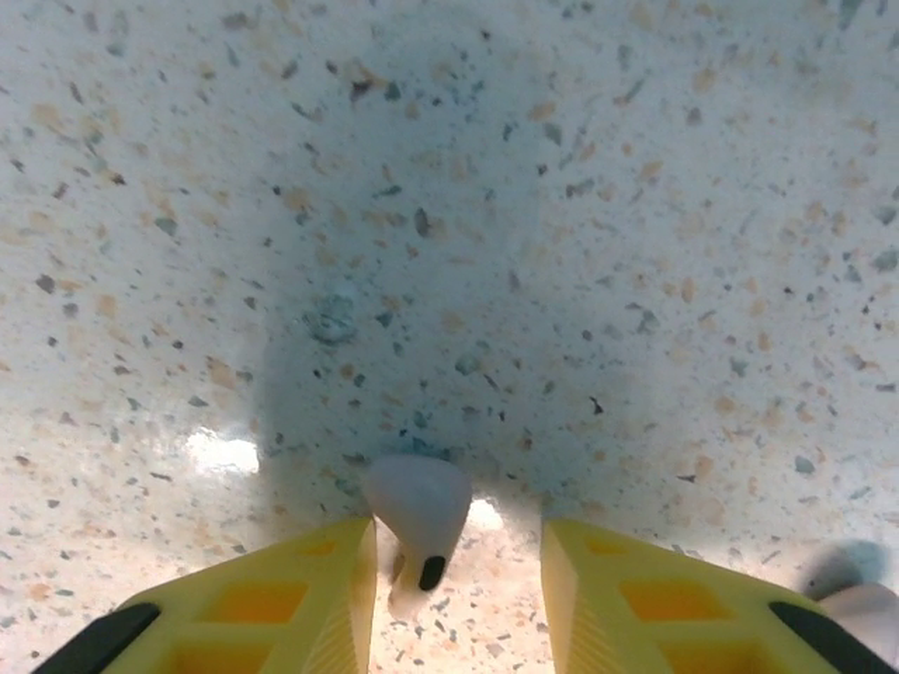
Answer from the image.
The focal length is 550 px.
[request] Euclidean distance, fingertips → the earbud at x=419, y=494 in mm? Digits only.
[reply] 18
